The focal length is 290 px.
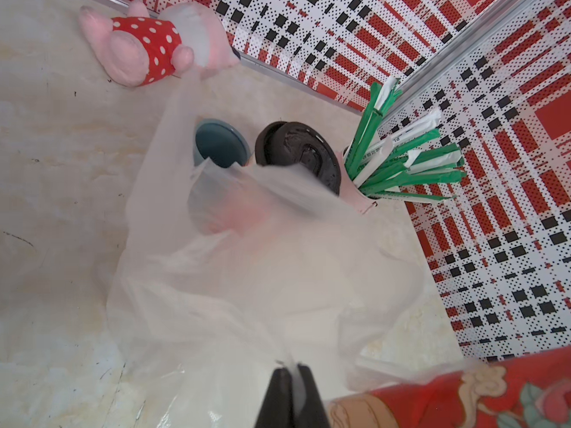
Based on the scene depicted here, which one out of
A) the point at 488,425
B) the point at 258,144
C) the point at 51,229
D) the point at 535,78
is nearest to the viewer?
the point at 488,425

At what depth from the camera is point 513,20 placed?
62.0cm

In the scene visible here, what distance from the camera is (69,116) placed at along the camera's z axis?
32.3 cm

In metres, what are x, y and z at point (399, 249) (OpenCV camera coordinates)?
(0.249, 0.073, 0.630)

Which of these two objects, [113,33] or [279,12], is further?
[279,12]

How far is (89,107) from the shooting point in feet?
1.121

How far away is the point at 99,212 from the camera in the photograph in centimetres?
30.2

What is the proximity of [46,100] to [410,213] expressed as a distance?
0.760m

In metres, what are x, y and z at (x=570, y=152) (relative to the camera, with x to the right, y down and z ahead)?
(0.534, -0.108, 0.537)

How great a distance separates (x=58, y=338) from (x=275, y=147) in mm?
234

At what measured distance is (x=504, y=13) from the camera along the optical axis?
0.618 metres

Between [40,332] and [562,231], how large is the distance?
78.6cm

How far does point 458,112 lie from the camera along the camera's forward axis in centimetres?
69.8

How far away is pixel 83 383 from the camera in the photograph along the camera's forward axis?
0.793ft

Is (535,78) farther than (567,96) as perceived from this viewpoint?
Yes

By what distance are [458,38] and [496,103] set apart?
17.2cm

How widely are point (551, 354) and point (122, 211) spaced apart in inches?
13.74

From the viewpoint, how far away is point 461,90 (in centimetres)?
69.4

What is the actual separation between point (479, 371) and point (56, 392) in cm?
29.3

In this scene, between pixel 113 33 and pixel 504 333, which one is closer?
pixel 113 33

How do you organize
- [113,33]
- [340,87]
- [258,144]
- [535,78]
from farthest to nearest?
1. [340,87]
2. [535,78]
3. [113,33]
4. [258,144]

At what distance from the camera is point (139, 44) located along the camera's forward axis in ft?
1.071

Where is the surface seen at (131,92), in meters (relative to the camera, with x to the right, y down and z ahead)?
(-0.200, -0.148, 0.383)
